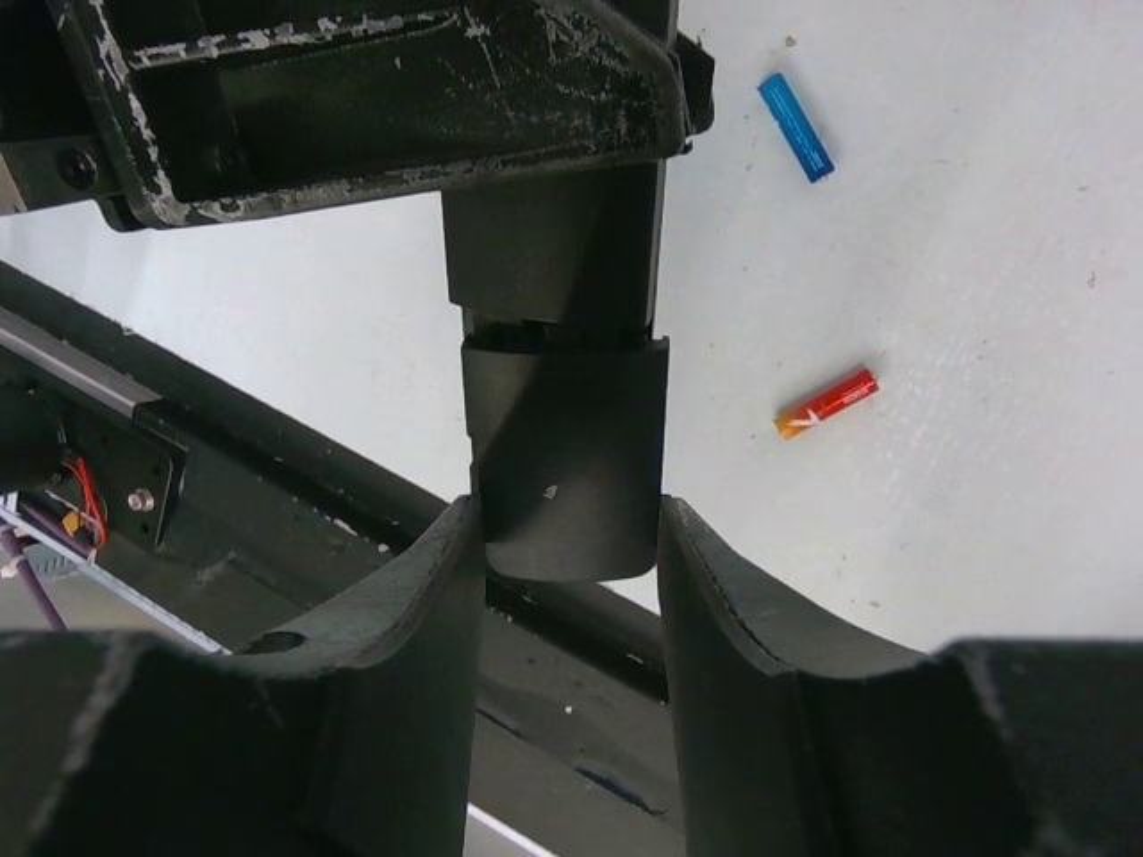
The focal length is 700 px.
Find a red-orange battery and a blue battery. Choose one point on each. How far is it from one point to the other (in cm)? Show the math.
Red-orange battery: pixel (825, 404), depth ≈ 28.5 cm
Blue battery: pixel (792, 125), depth ≈ 26.4 cm
Offset across the image ≈ 10.7 cm
Depth offset = 28.5 - 26.4 = 2.1 cm
Straight-line distance = √(offset across the image² + depth offset²) = √(10.7² + 2.1²) = 10.9 cm
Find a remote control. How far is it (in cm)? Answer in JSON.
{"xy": [563, 447], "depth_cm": 13.6}
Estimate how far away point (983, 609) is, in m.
0.292
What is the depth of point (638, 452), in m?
0.137
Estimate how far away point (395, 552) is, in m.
0.373
